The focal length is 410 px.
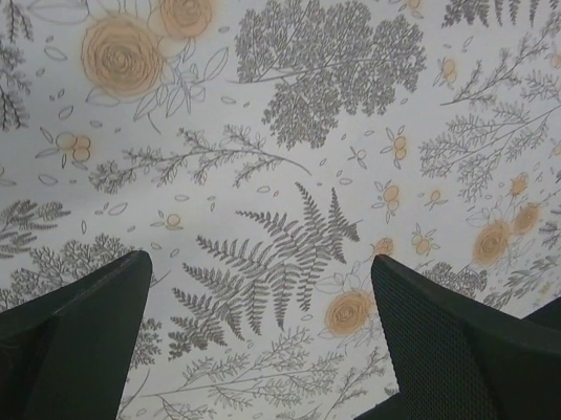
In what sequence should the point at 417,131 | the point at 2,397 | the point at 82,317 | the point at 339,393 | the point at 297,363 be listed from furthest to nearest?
the point at 339,393 → the point at 297,363 → the point at 417,131 → the point at 82,317 → the point at 2,397

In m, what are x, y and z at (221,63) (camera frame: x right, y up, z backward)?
(-0.032, 0.081, -0.225)

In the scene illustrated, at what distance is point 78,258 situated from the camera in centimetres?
22.6

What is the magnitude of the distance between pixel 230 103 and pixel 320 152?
0.223 ft

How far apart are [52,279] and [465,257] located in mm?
315

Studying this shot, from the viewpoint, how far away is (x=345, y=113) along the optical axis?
266 mm

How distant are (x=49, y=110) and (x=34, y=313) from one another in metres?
0.147

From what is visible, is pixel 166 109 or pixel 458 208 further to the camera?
pixel 458 208

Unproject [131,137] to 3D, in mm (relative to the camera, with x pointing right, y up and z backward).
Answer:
(-80, 39, -218)

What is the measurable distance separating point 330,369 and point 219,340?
0.105 metres

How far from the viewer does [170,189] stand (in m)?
0.235

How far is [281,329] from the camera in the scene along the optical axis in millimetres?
301

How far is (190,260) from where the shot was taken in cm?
25.5

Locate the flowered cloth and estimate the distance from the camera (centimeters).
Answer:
(332, 83), 25.5 centimeters

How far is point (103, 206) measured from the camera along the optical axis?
0.223 metres

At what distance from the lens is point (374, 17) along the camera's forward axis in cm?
25.3

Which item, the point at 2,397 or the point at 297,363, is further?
the point at 297,363

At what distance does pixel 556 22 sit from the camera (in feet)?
1.028
